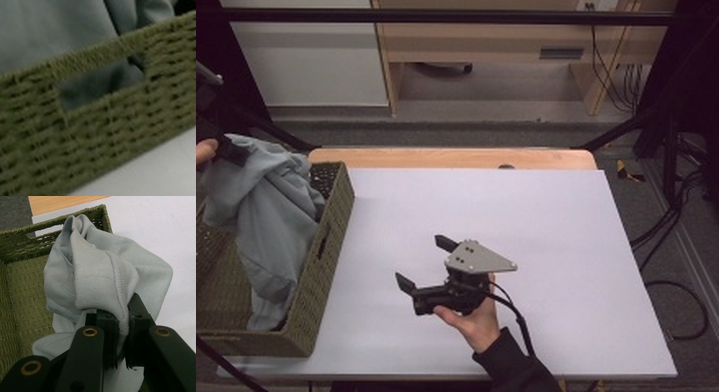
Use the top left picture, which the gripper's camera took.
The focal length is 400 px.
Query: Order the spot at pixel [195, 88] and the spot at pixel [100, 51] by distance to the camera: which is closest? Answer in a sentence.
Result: That's the spot at pixel [100, 51].
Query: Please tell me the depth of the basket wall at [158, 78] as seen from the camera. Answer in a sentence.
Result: It's about 35.0 cm away.
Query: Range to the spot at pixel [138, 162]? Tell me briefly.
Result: Somewhere near 36.3 cm.
